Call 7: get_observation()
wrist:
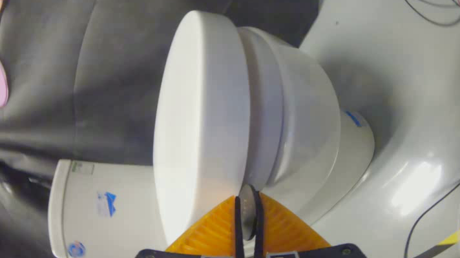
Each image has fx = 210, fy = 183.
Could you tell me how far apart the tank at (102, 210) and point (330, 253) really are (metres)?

approx. 0.485 m

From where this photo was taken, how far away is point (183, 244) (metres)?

approx. 0.088 m

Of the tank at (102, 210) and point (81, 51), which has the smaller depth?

the tank at (102, 210)

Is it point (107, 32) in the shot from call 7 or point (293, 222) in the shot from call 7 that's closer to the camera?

point (293, 222) in the shot from call 7

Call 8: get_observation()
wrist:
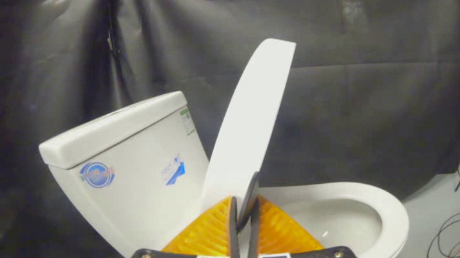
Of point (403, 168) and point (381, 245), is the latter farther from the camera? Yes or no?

no

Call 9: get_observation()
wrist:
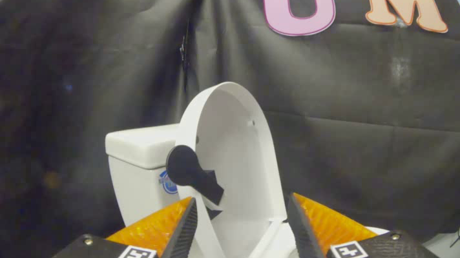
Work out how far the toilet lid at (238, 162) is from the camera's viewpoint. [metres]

approx. 0.409 m

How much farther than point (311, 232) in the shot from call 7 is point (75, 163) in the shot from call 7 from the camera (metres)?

approx. 0.379 m

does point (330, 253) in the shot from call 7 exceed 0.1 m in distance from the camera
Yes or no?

no

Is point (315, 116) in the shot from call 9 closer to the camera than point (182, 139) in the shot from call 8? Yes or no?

no

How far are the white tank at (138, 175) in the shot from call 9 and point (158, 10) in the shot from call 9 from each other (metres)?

approx. 0.666 m

